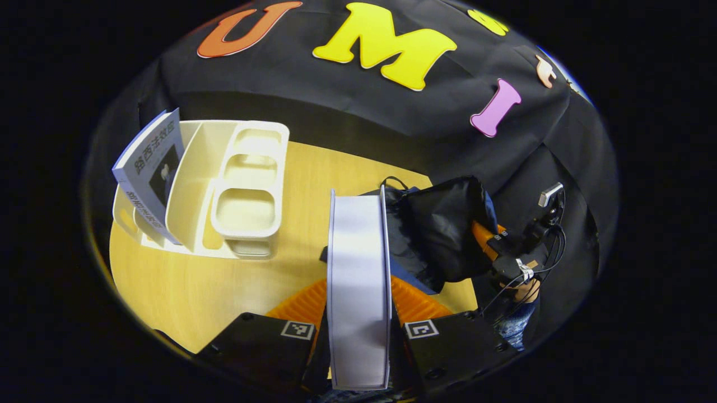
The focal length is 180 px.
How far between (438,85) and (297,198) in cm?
55.7

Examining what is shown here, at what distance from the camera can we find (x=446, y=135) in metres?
0.526

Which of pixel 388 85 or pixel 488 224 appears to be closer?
pixel 488 224

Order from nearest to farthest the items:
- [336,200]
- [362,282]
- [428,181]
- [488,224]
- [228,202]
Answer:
[362,282], [336,200], [228,202], [488,224], [428,181]

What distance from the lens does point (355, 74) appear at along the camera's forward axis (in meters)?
0.363

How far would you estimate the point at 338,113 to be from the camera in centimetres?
46.2

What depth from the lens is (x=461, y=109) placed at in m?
0.430

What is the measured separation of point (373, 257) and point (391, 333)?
59 mm

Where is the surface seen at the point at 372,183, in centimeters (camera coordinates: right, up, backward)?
(4.9, 7.8, -59.1)

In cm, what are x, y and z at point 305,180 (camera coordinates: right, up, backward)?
(-14.6, 7.5, -47.1)

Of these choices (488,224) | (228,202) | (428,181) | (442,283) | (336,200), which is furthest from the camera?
(428,181)

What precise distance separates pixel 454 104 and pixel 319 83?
0.422 metres

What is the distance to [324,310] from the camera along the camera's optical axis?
0.087m

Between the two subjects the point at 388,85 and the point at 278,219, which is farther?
the point at 388,85

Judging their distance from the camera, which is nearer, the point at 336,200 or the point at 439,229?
the point at 336,200

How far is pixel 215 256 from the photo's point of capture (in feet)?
0.809

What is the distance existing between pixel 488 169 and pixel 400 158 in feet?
1.244

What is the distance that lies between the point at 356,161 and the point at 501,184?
2.173ft

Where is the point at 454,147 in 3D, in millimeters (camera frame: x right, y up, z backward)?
(365, 245, -569)

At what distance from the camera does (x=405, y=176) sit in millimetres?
695

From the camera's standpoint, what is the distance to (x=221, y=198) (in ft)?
0.672

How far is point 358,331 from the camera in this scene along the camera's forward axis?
0.083 m

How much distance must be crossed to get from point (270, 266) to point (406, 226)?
1.095 feet
